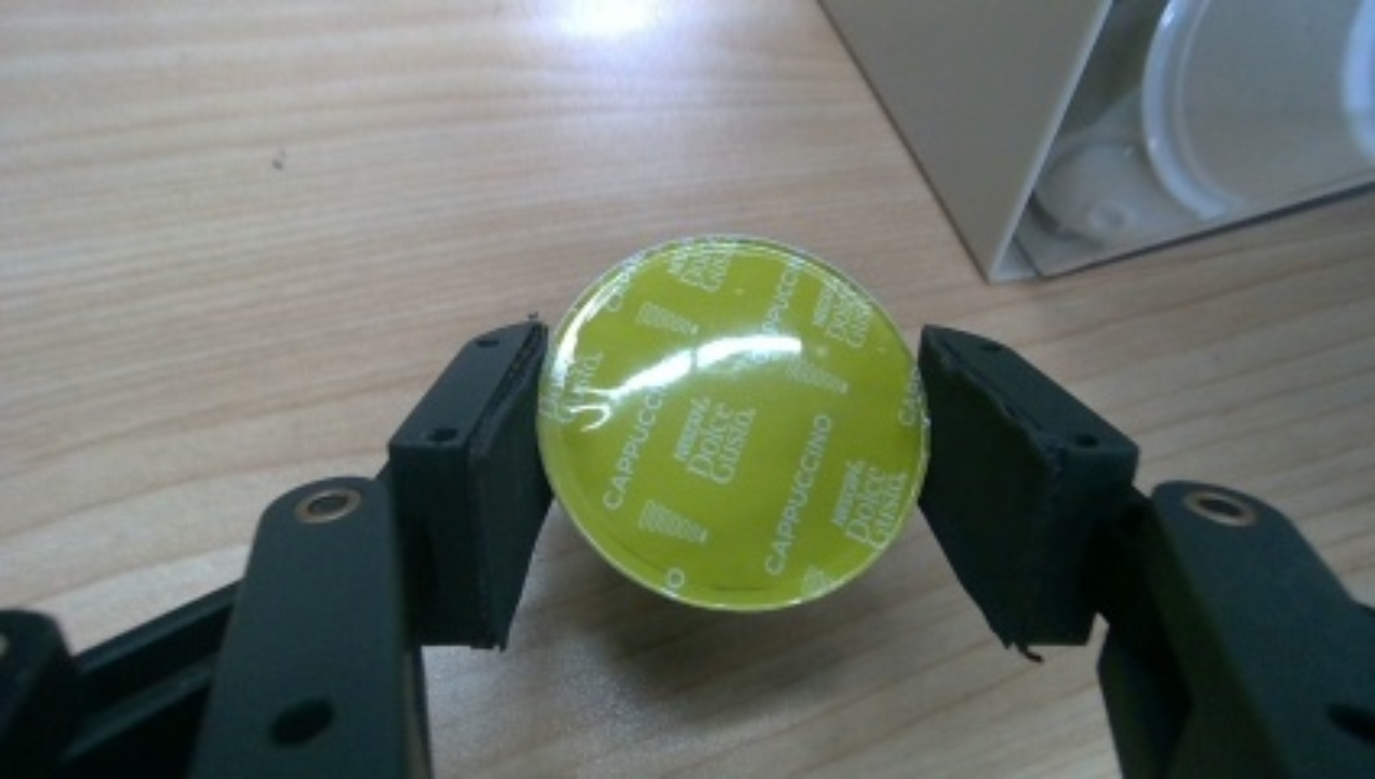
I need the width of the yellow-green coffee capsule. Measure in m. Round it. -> Around 0.05 metres
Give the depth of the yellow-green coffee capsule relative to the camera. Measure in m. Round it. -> Around 0.09 metres
